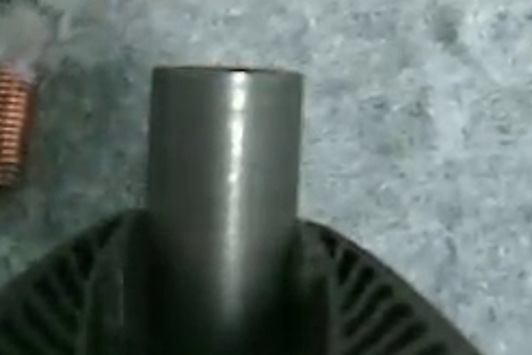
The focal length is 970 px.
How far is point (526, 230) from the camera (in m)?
0.18
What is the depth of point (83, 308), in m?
0.10
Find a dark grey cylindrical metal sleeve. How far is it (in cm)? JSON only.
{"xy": [223, 124], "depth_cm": 10.6}
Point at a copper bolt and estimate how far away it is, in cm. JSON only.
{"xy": [11, 91], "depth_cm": 19.3}
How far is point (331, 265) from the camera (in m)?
0.11
